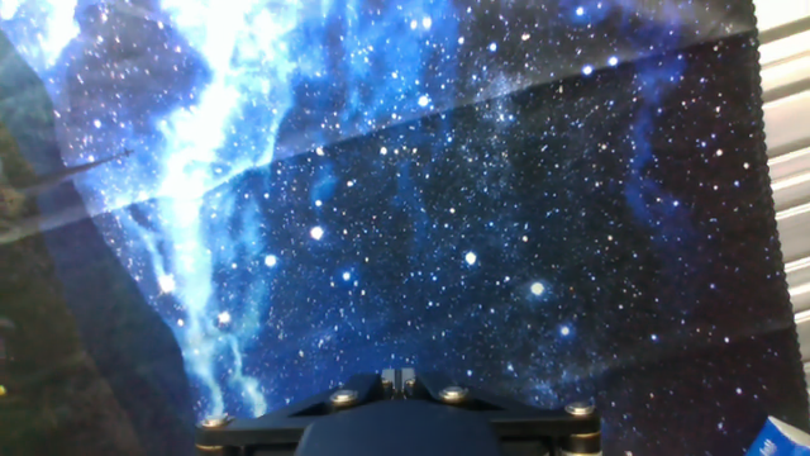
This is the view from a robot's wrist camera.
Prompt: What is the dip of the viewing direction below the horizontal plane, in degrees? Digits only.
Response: 82

